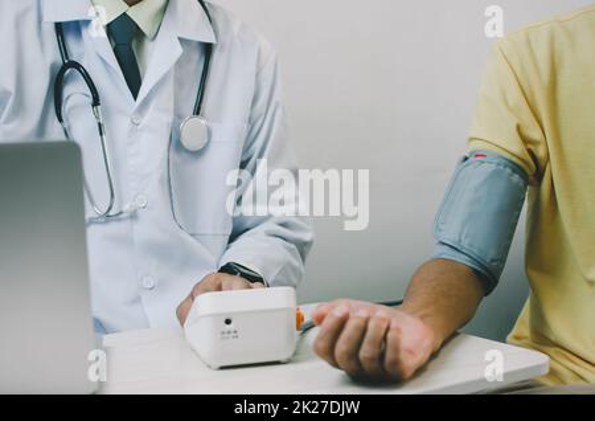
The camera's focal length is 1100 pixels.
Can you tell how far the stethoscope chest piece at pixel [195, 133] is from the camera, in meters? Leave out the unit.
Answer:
1.450
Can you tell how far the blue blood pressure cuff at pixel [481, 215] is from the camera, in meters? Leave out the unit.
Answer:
1.336
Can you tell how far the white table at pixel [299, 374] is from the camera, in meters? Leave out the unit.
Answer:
1.064
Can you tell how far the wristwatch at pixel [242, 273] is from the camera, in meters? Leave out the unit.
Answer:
1.316
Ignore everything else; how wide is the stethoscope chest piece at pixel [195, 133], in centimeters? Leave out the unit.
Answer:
4.7
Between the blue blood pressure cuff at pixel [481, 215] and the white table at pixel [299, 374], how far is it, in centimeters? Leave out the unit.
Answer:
38.3
